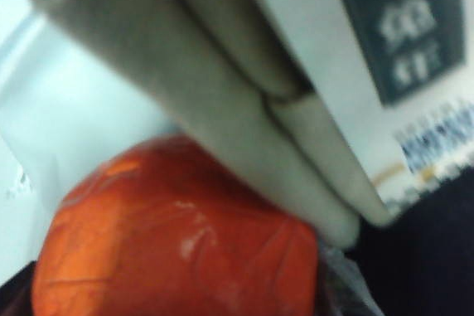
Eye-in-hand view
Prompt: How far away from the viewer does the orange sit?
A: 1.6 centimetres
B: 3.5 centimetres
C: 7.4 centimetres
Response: C

